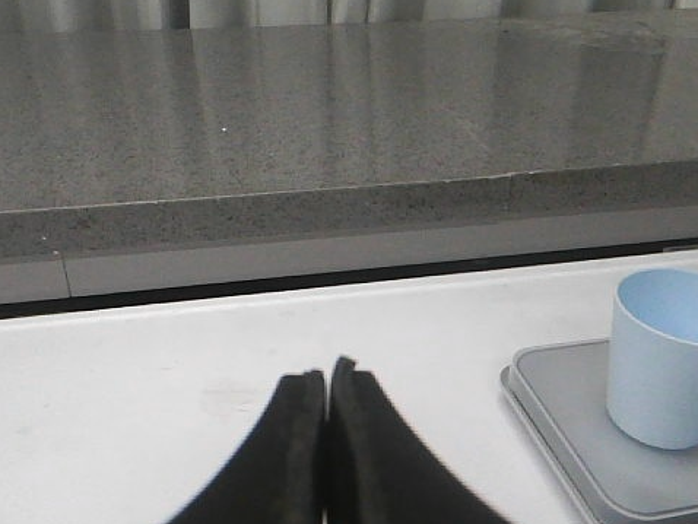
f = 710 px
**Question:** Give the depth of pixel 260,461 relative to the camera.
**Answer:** roughly 89 millimeters

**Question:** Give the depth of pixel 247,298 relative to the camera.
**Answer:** roughly 612 millimeters

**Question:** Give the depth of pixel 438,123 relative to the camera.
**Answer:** roughly 726 millimeters

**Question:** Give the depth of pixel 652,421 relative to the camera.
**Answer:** roughly 406 millimeters

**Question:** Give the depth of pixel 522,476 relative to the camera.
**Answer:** roughly 445 millimeters

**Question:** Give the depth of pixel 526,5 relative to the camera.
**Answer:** roughly 1257 millimeters

